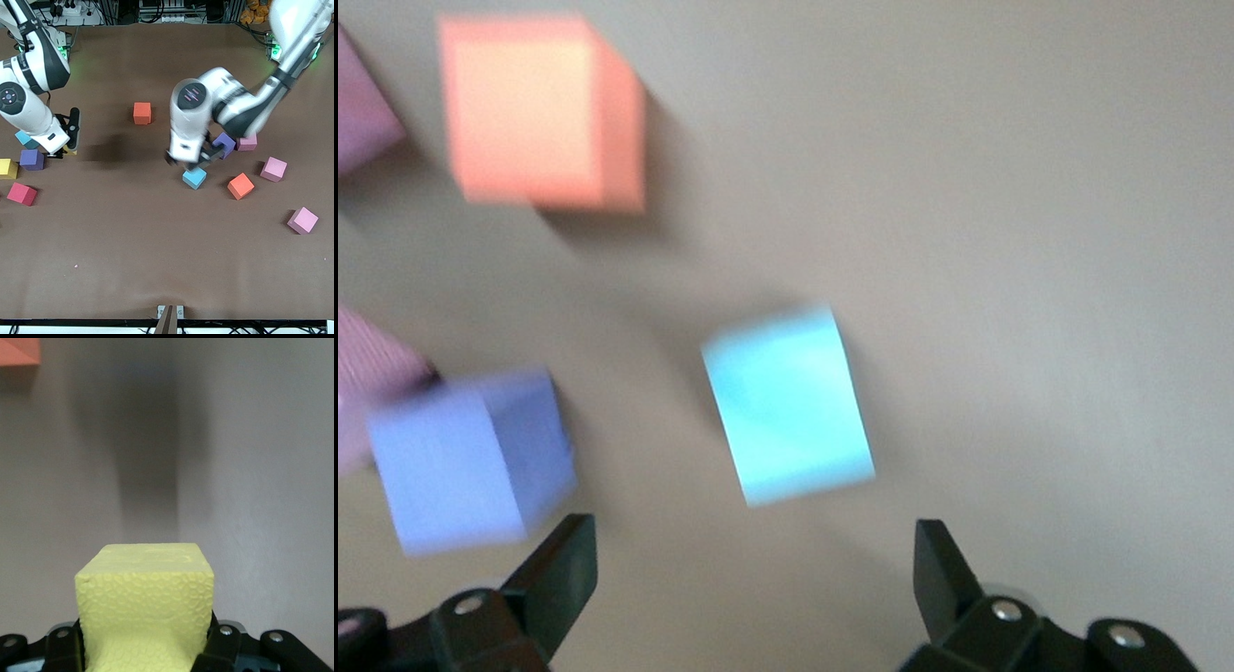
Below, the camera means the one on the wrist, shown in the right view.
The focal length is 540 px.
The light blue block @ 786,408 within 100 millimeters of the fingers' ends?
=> yes
